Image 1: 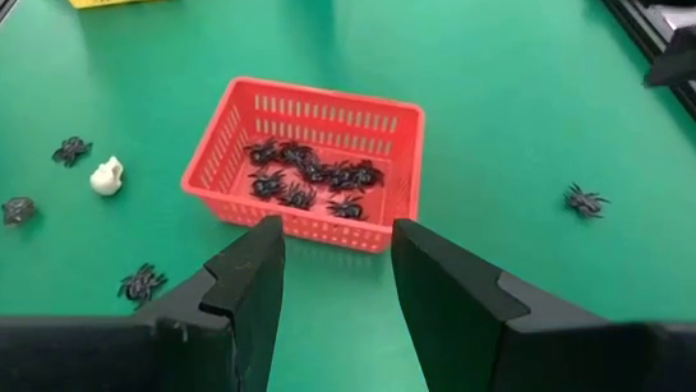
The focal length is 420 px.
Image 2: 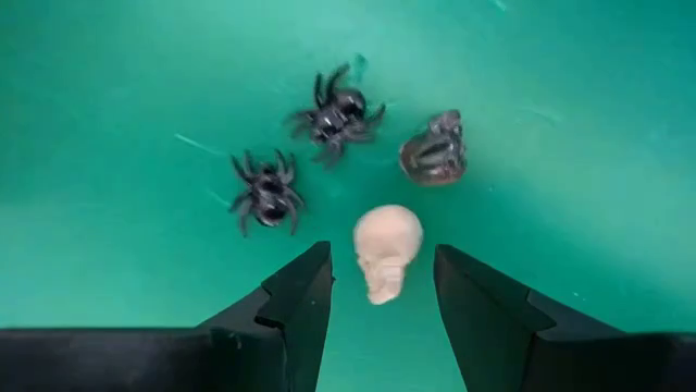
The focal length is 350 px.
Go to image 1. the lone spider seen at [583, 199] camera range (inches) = 13.1
